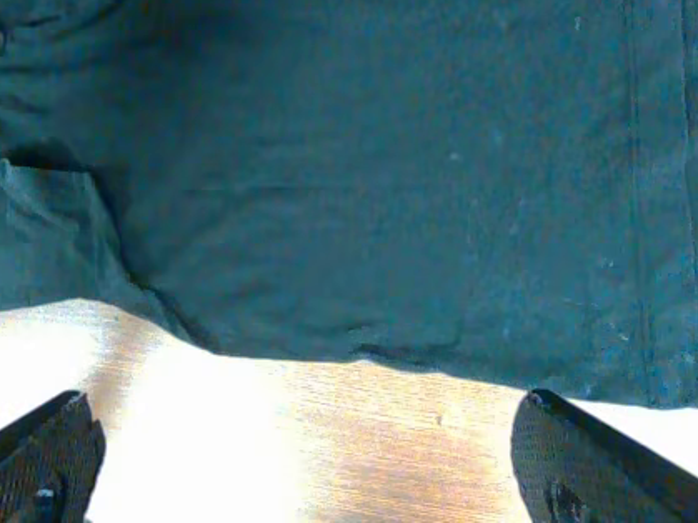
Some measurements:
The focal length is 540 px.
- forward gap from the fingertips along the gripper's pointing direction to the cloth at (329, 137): 26 cm.
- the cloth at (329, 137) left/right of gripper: Right.
